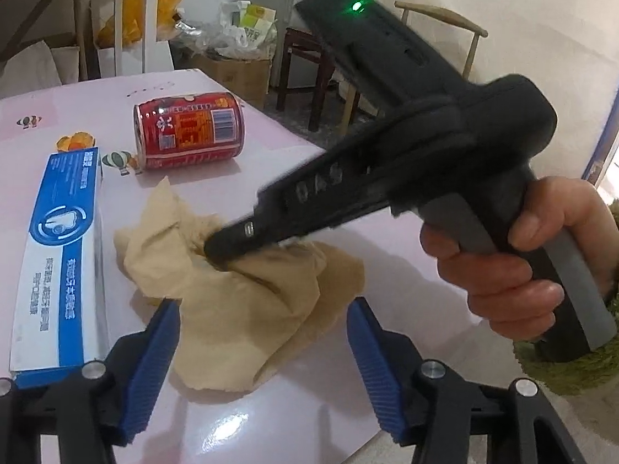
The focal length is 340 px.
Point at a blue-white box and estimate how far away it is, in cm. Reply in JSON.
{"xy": [65, 251], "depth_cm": 16.4}
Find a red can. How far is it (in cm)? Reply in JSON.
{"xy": [189, 130], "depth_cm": 26.6}
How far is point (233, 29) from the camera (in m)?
1.401
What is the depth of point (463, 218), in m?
0.120
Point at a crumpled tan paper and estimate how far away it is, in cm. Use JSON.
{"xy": [241, 306], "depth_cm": 16.9}
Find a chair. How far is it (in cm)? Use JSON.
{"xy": [443, 15], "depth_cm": 107.5}
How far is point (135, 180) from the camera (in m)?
0.283
